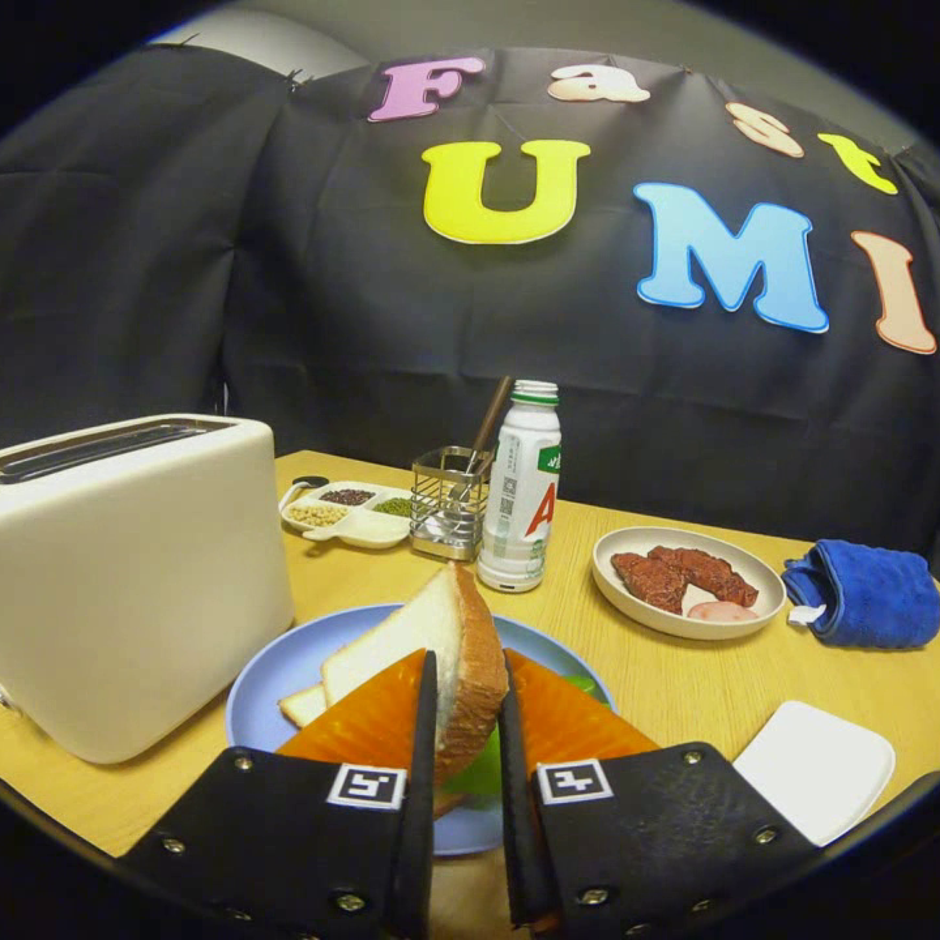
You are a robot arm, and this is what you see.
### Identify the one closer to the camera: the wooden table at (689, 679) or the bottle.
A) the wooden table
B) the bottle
A

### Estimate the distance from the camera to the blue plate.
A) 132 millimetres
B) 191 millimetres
B

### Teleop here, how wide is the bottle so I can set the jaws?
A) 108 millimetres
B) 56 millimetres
B

